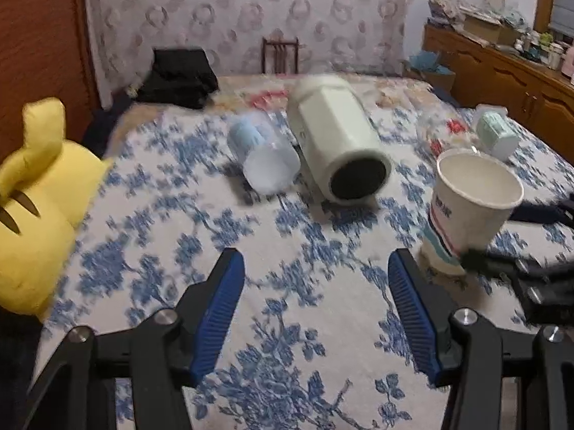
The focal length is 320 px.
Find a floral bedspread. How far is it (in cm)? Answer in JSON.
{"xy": [314, 403], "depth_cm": 14.8}
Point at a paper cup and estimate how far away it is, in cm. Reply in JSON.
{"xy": [453, 228], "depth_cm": 20.5}
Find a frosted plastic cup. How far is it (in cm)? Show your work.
Pixel: (271, 163)
Endpoints: (242, 167), (285, 137)
Size in the image = √((285 - 242)² + (167 - 137)²) = 52 px
Physical size ≈ 5.1 cm
Depth = focal length × physical size / size in the image = 320 × 5.1 / 52 = 31.4 cm
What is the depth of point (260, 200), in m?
0.300
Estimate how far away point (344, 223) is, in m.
0.281
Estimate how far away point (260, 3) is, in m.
1.810
